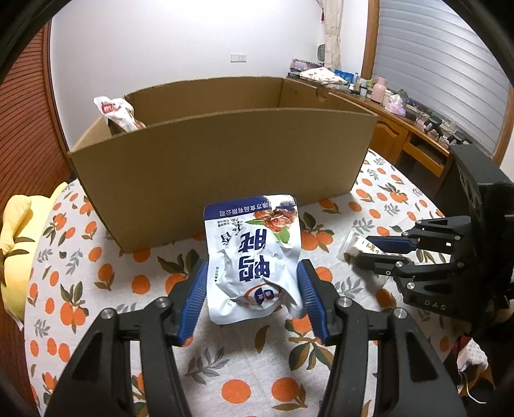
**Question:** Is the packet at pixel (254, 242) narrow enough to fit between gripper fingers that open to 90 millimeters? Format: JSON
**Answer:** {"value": true}

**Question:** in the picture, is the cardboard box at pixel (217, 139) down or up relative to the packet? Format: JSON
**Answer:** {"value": "up"}

